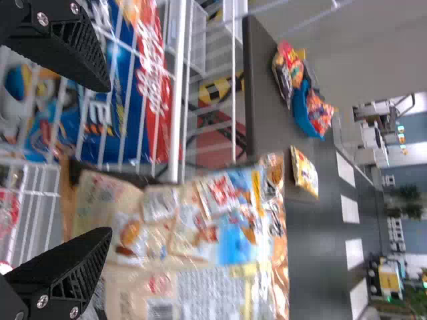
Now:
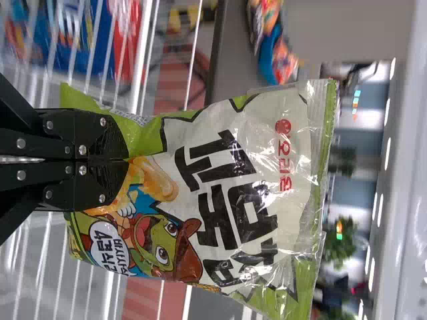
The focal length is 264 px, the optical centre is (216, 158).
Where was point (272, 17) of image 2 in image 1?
[298, 73]
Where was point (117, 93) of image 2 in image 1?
[153, 174]
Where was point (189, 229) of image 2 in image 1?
out of view
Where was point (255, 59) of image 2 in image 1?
[290, 113]
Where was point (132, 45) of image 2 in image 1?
[165, 122]
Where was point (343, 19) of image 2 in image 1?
[371, 60]
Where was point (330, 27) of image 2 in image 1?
[360, 70]
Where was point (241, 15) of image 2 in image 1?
[268, 76]
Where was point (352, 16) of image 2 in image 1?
[381, 55]
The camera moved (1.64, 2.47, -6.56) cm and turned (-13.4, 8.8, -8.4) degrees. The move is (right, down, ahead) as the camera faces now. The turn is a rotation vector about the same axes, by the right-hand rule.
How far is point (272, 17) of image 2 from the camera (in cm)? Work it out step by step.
Match in image 1: (298, 73)
Lens distortion: small
Without the rotation = (298, 73) rotated by (13.4, -8.8, 8.4) degrees = (278, 15)
Shift in x = 278 − 272 = 6 px, too small to triangulate
Depth ≈ 127.4 cm
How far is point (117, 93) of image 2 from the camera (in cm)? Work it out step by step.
Match in image 1: (153, 174)
Lens distortion: small
Without the rotation = (153, 174) rotated by (13.4, -8.8, 8.4) degrees = (109, 98)
Shift in x = 109 − 117 = -8 px, too small to triangulate
Depth ≈ 40.1 cm
